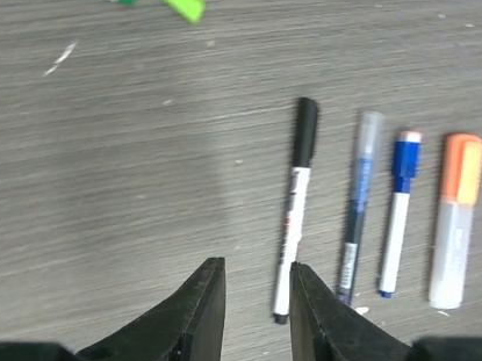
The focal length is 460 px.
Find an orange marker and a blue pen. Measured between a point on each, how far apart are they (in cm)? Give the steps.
Orange marker: pixel (463, 149), depth: about 29.1 cm
Blue pen: pixel (371, 122), depth: about 28.5 cm
Gap across the image: about 6.3 cm
Depth gap = 29.1 - 28.5 = 0.6 cm
Distance = sqrt(gap across the image^2 + depth gap^2) = sqrt(6.3^2 + 0.6^2) = 6.3 cm
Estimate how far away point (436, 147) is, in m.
0.305
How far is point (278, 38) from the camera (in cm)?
27.2
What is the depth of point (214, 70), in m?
0.267
